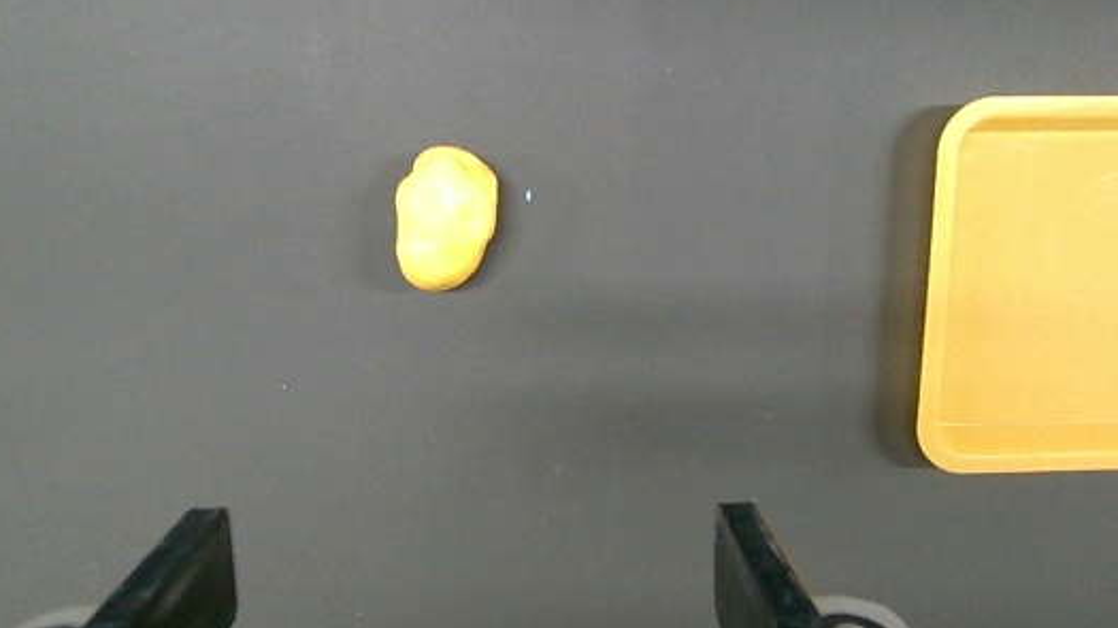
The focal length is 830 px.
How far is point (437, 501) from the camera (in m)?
0.602
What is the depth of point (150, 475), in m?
0.590
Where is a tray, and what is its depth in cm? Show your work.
Pixel: (1063, 322)
Edge pixels: (1060, 98), (1060, 469)
Span in pixels = 469 − 98 = 371 px
Real span ≈ 26.5 cm
Distance from the camera = focal length × real span ÷ span in pixels = 830 × 26.5 ÷ 371 = 59.3 cm
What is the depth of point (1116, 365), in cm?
59.9
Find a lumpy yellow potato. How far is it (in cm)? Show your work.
Pixel: (448, 194)
Edge pixels: (447, 147), (447, 290)
Span in pixels = 290 − 147 = 143 px
Real span ≈ 9.1 cm
Distance from the camera = focal length × real span ÷ span in pixels = 830 × 9.1 ÷ 143 = 52.8 cm
